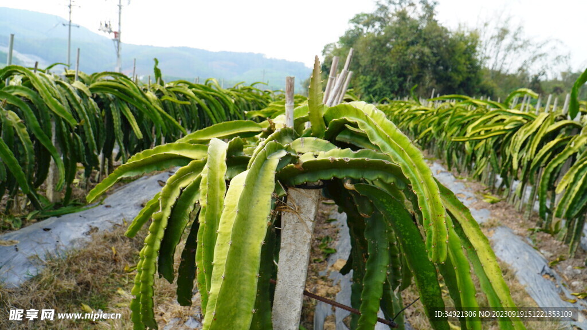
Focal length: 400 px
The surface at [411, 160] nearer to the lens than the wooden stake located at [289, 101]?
Yes
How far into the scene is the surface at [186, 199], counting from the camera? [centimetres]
Maybe 118.6cm.
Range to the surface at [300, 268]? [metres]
Approximately 1.270m.
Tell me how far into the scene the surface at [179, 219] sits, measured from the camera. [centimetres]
That's 120.2cm.
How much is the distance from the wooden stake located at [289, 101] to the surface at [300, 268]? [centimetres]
Somewhere around 53.2cm.
